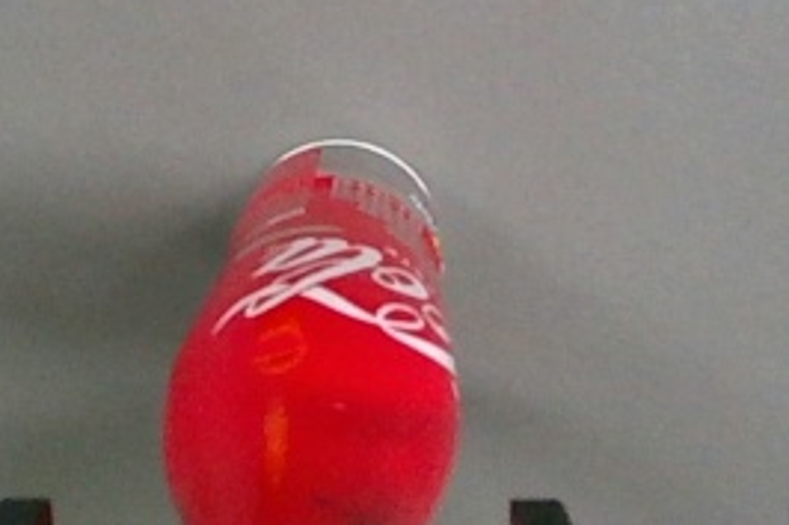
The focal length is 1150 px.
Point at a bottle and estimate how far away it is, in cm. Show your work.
Location: (312, 413)
Endpoints: (171, 478), (434, 504)
Apparent size = sqrt((434 - 171)^2 + (504 - 478)^2) = 264 px
Physical size ≈ 3.7 cm
Distance = focal length * physical size / apparent size = 1150 * 3.7 / 264 = 16.1 cm
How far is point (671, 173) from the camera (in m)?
0.295
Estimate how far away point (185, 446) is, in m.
0.161
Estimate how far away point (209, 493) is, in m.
0.147
